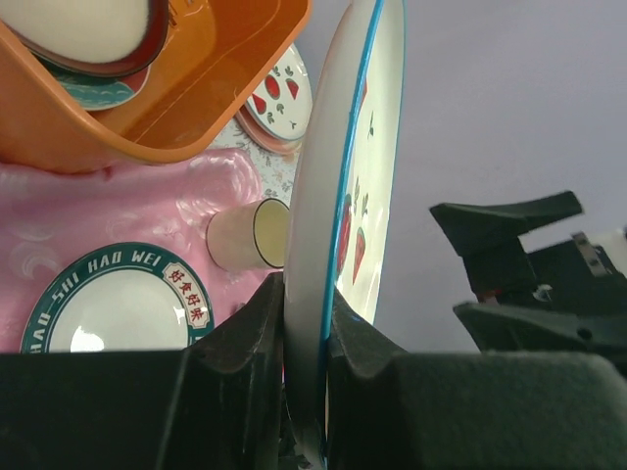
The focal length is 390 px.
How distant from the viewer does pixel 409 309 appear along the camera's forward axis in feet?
2.628

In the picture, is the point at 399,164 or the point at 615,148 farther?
the point at 399,164

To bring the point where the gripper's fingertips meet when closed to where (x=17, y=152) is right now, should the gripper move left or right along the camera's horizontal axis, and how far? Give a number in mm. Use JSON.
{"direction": "left", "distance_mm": 208}

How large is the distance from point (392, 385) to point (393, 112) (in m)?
0.224

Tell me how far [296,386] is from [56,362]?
0.070 metres

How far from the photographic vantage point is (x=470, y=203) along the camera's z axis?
0.684 meters

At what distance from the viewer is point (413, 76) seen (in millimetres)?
683

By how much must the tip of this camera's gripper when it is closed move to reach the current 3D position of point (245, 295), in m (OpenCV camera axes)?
(-0.082, 0.060, 0.384)

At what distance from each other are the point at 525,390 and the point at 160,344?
0.429 metres

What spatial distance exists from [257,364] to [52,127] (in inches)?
9.20

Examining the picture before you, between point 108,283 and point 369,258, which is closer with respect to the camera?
point 369,258

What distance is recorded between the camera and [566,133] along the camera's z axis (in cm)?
58.9

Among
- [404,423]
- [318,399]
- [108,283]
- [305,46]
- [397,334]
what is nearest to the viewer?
[404,423]

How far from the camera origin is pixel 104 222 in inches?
14.83

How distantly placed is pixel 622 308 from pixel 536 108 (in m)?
0.448

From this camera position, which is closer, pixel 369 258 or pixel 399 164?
pixel 369 258

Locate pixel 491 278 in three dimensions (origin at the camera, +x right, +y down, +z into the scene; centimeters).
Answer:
(15.6, 3.4, 32.2)

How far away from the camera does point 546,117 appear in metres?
0.598

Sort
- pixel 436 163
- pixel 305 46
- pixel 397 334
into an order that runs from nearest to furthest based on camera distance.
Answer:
pixel 436 163 → pixel 305 46 → pixel 397 334

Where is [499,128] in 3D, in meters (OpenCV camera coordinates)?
(0.322, -0.183, 0.634)

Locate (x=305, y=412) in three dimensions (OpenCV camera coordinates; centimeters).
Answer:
(0.0, 4.4, 9.7)

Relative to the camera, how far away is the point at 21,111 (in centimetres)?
22.5

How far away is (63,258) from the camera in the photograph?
34.3cm

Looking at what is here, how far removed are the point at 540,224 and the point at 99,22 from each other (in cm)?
41.0

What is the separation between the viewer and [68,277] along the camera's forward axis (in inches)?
12.96

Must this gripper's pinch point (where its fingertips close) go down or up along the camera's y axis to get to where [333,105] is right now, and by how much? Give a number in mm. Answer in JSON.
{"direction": "up", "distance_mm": 51}

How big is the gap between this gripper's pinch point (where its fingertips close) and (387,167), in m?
0.134
